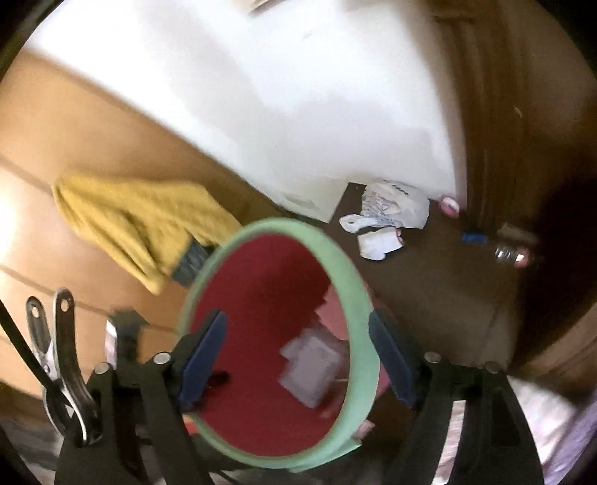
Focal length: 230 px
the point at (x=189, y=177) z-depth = 0.84 metres
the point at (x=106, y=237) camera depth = 0.60 metres
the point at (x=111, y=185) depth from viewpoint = 0.58 metres
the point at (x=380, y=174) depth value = 0.42 metres
